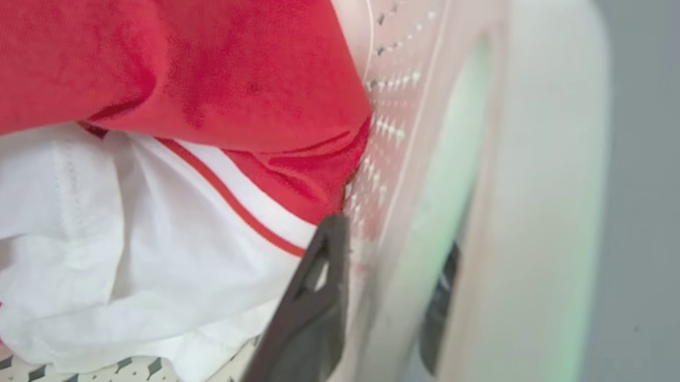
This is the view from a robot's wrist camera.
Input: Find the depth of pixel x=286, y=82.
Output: 18.2 cm
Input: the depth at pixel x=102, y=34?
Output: 16.8 cm
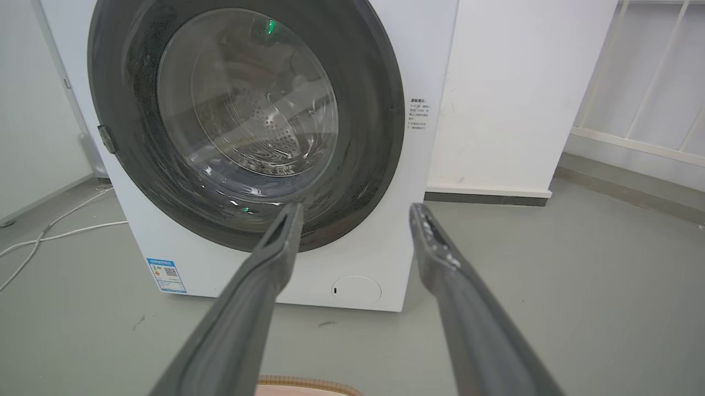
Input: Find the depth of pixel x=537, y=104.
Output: 95.6 cm
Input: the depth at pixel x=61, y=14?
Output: 38.6 cm
